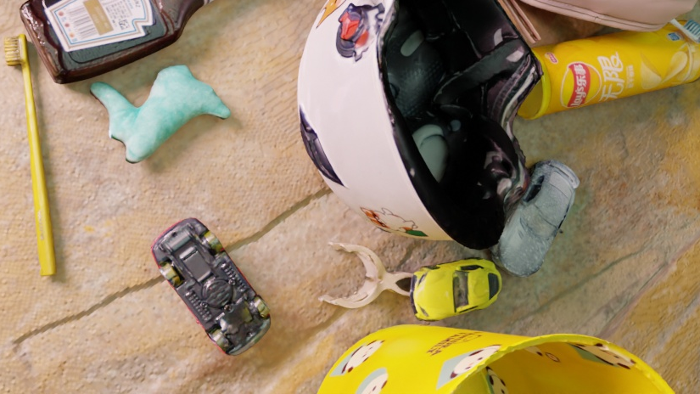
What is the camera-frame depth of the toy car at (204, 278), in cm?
63.0
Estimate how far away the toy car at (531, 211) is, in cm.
75.6
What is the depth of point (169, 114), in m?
0.62
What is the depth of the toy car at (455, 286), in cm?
70.6
